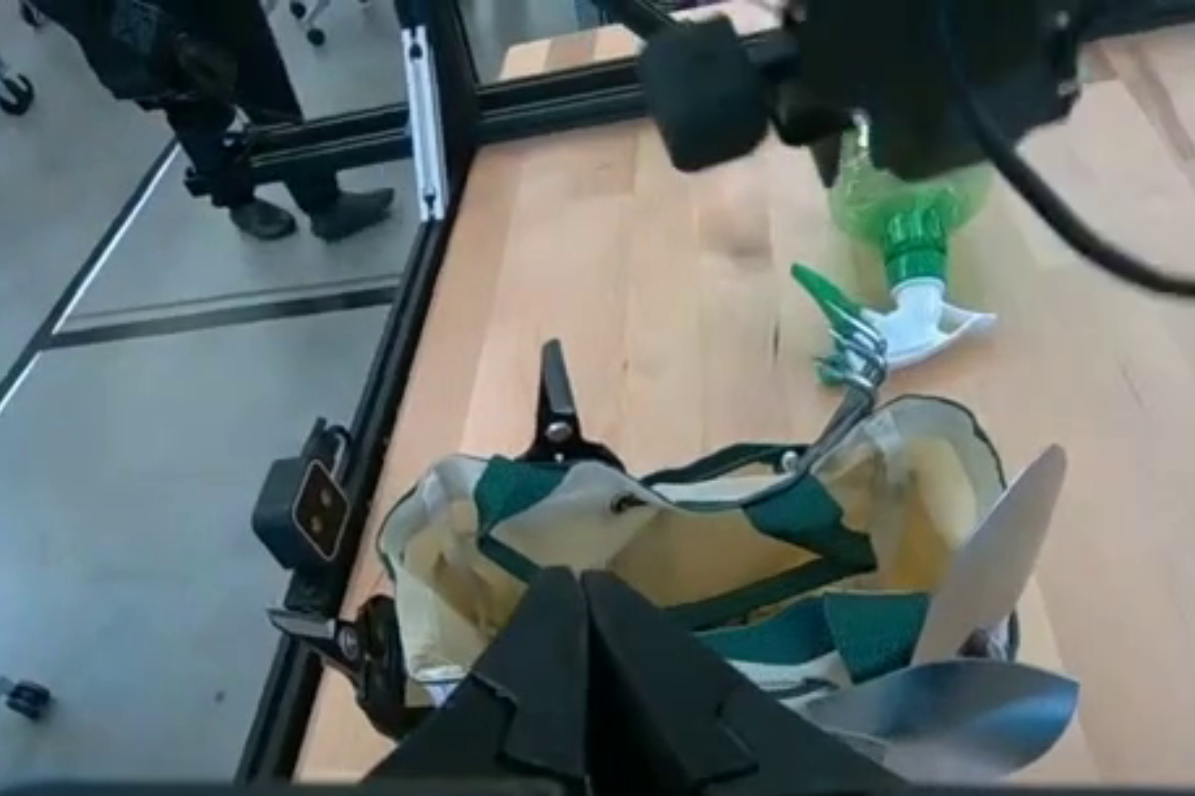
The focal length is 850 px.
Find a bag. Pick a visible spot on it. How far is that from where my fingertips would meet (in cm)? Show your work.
Where the fingertips would meet: at (587, 609), depth ≈ 10.9 cm
Bag: at (836, 551), depth ≈ 27.0 cm
Forward = object depth - fingertip depth = 27.0 - 10.9 = 16.1 cm
Right of the fingertips ≈ 9.5 cm
Down from the fingertips ≈ 0.9 cm
Total distance = √(forward² + right² + down²) = √(16.1² + 9.5² + 0.9²) = 18.7 cm
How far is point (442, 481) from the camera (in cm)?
29.9
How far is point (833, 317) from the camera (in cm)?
46.5
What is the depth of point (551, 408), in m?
0.275
